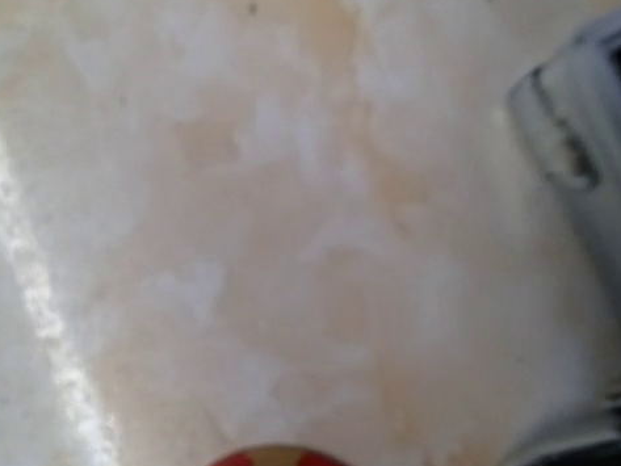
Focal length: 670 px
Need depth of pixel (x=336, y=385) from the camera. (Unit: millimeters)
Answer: Its depth is about 112 millimeters.
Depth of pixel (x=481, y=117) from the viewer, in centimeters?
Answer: Maybe 11.3 centimeters.
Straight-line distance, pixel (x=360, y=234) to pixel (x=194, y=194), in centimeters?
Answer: approx 2.9 centimeters
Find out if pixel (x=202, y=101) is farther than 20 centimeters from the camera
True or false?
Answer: false
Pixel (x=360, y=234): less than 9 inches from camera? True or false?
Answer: true
